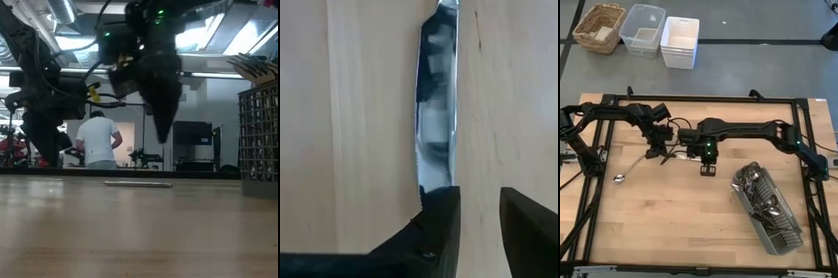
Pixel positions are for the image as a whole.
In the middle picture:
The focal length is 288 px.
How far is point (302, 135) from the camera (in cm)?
12.5
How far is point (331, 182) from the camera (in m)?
0.127
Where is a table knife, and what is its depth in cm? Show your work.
Location: (435, 104)
Endpoints: (415, 89), (456, 90)
Apparent size = sqrt((456 - 415)^2 + (90 - 89)^2) = 41 px
Real size: about 2.1 cm
Depth = focal length * real size / apparent size = 288 * 2.1 / 41 = 14.8 cm
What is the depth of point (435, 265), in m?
0.062
